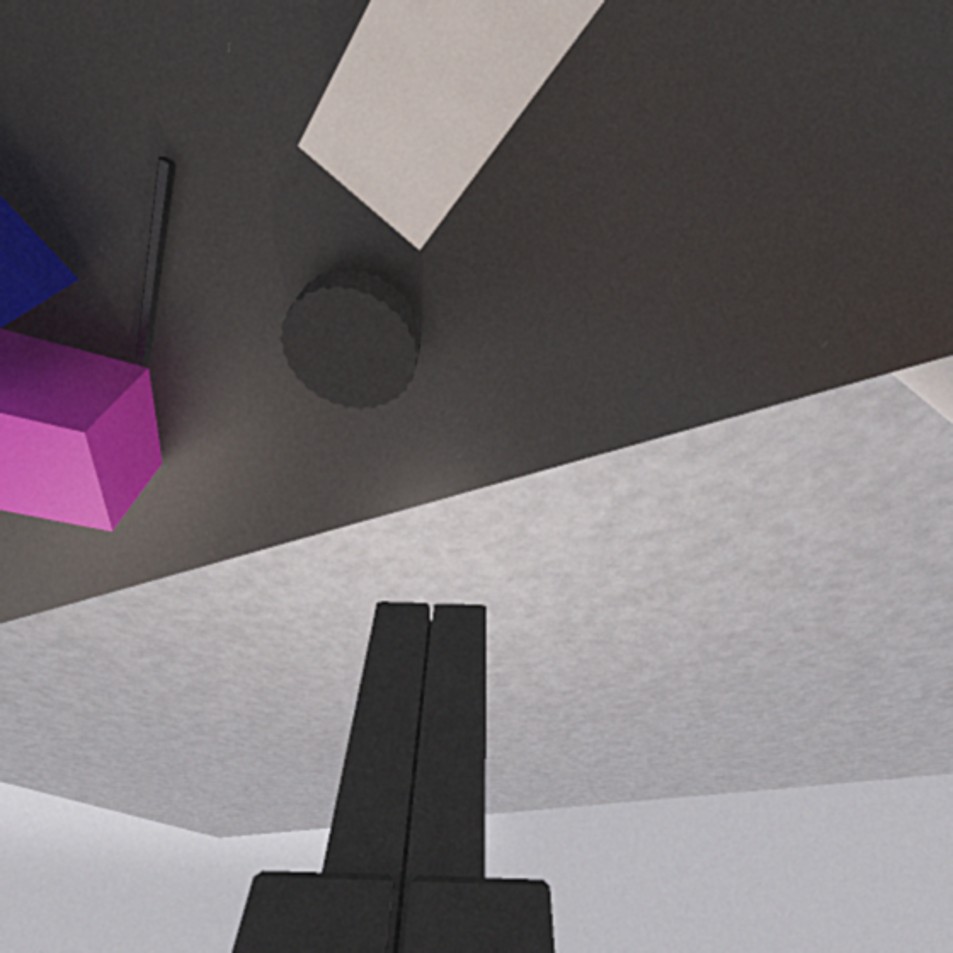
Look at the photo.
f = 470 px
**Hey, is the cap within 4.4 cm of your fingertips right now? Yes or no?**
no

**Hey, is the block at (434, 97) within 20 cm of your fingertips right now? Yes or no?**
yes

**Hey, is the driver bit within 30 cm of your fingertips right now? Yes or no?**
yes

**Hey, is the block at (74, 433) within 8 cm of your fingertips right now? Yes or no?**
no

**Hey, is pixel (94, 354) within 46 cm of your fingertips right now? Yes or no?**
yes

**Hey, is pixel (414, 383) within 18 cm of your fingertips right now? Yes or no?**
yes

